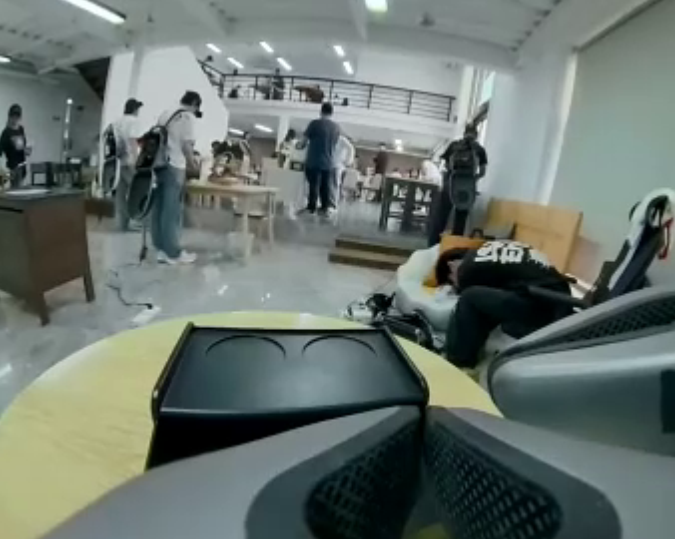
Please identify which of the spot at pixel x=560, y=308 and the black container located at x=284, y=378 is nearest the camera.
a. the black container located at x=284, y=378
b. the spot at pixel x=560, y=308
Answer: a
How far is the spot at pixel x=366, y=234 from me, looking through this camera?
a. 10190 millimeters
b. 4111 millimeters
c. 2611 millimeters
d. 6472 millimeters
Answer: b
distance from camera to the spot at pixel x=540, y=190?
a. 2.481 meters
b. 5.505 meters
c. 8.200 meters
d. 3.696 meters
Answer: a
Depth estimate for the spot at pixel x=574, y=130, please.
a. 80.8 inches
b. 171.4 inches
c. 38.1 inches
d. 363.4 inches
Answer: a
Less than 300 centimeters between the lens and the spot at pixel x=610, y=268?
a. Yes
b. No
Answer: a
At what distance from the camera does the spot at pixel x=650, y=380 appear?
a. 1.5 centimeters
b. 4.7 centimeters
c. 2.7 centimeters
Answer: b
